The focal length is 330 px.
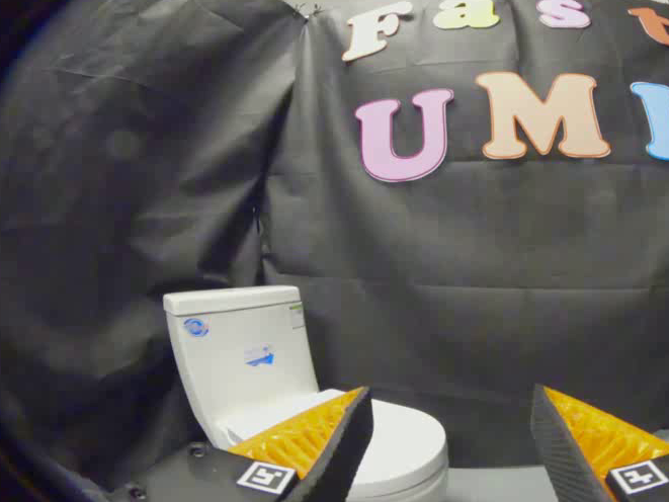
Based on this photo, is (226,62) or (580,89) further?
(226,62)

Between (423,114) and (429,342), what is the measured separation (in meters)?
0.727

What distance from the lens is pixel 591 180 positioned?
2.013 ft

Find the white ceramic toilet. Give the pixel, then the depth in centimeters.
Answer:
[252, 374], 71.9 centimeters

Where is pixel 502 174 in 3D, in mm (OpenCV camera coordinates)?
(404, -228, 731)

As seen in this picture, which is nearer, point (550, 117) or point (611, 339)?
point (611, 339)

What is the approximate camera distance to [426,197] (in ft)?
2.770

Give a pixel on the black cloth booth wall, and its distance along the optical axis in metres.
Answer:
[515,273], 0.717 metres

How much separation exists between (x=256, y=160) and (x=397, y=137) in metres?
0.484

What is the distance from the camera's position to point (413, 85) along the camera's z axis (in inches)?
33.91

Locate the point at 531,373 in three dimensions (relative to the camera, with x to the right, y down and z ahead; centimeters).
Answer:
(48.2, 37.2, 68.6)

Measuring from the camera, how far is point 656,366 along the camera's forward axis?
0.501 metres

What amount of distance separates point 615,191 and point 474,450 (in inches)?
37.54

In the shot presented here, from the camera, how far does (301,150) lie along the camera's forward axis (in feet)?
3.514

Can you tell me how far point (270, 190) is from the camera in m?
1.111

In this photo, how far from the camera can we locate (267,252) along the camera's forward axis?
1.097 metres

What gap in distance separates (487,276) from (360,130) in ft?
2.053

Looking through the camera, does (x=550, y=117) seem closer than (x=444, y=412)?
Yes

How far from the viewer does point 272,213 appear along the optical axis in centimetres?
109.7
